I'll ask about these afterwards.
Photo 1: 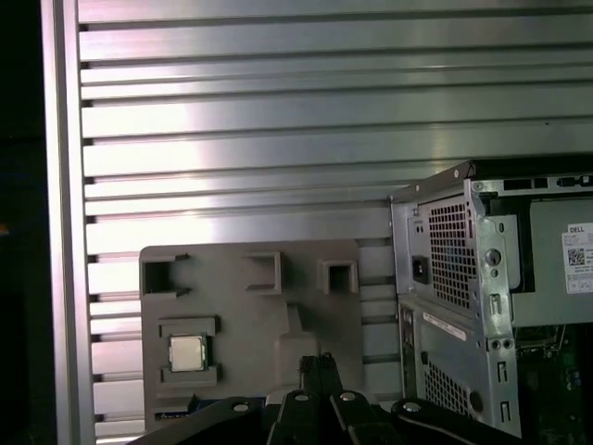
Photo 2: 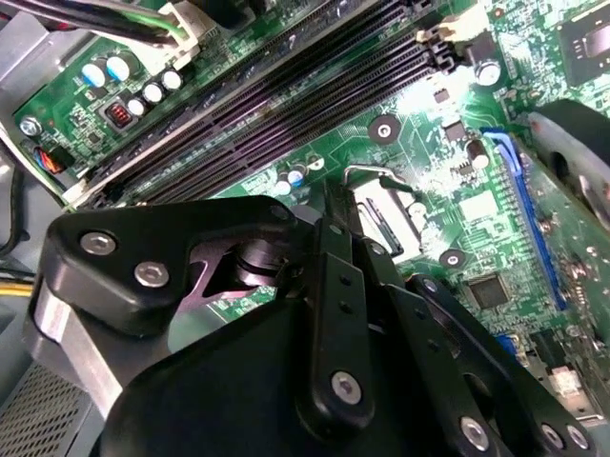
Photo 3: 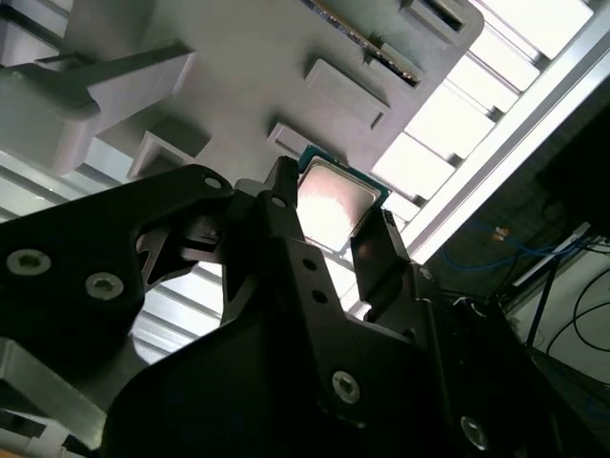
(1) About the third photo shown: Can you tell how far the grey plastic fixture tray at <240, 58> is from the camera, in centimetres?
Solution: 24.0
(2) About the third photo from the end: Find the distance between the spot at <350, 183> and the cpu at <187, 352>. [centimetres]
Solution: 23.2
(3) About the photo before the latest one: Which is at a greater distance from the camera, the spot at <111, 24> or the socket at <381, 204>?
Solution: socket at <381, 204>
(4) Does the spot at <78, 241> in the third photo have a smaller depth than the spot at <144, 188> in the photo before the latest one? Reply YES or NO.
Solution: YES
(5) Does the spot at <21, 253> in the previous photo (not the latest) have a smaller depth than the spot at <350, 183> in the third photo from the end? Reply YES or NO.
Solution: YES
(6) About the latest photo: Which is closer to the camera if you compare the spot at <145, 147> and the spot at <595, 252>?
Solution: spot at <145, 147>
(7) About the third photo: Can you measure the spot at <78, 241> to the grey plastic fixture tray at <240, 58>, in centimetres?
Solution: 20.2
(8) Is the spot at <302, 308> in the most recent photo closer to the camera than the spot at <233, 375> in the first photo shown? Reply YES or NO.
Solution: YES
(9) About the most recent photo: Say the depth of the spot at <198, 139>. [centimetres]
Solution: 26.0
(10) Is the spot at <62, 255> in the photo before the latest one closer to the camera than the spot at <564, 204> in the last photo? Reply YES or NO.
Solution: YES
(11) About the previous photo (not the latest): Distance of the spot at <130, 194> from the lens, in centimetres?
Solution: 16.2
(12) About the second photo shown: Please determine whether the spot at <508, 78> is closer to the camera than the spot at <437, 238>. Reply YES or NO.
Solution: YES
